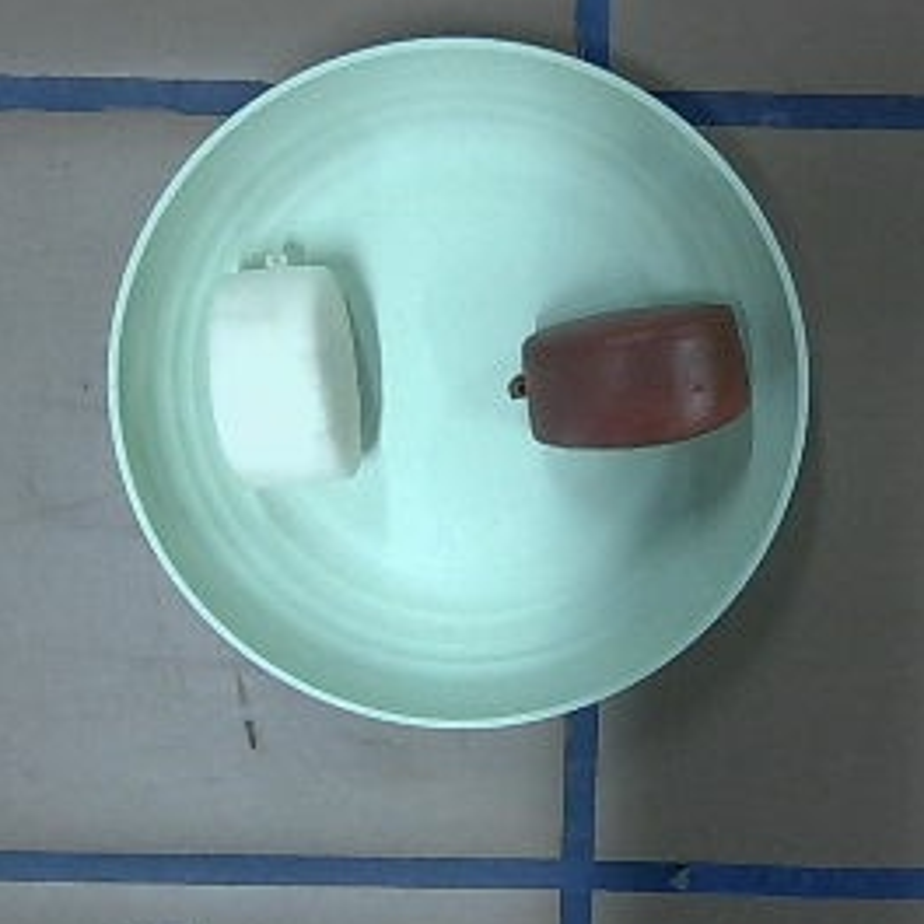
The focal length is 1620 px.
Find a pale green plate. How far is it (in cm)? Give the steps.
Position in the image: (491, 190)
Edges: (113, 381), (806, 381)
Size in pixels = 806 - 113 = 693 px
Actual size ~ 19.7 cm
Depth = focal length * actual size / size in pixels = 1620 * 19.7 / 693 = 46.1 cm
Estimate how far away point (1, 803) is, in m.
0.506
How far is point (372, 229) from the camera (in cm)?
47.5
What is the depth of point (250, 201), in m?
0.467
